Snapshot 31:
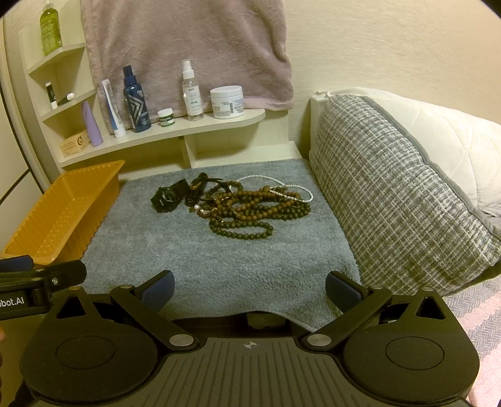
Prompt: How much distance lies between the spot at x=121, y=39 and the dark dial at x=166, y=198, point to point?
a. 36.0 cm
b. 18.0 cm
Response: a

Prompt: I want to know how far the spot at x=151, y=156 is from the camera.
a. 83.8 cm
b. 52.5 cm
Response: b

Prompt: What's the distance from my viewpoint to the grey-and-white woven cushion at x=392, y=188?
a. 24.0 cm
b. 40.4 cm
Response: a

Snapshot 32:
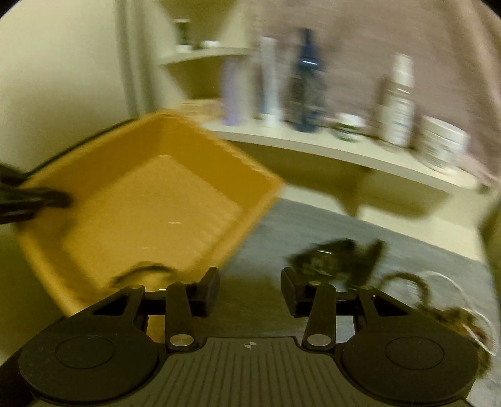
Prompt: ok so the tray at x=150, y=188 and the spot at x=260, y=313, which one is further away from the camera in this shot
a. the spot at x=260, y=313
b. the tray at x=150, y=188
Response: b

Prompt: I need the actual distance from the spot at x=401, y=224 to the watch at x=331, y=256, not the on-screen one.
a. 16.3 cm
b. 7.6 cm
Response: a

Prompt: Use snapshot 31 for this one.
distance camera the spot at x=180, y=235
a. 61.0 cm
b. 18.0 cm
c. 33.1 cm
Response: c

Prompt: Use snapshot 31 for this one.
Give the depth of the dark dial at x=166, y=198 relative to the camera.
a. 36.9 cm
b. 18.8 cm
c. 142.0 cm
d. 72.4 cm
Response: a

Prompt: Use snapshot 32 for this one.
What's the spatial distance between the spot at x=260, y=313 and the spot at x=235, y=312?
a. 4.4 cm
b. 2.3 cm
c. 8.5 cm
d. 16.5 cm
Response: b

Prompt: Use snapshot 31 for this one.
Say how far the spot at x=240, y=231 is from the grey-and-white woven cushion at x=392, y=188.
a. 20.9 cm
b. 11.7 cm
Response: a

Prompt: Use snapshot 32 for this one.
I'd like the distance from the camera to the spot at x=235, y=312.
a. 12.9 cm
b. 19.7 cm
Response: b

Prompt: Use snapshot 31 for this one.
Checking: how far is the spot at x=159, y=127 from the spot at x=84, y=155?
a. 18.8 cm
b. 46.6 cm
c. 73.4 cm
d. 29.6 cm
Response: a

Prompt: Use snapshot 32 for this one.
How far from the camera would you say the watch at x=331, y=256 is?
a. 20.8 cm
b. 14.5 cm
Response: a

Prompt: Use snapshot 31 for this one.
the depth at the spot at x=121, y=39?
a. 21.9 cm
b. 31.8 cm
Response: b

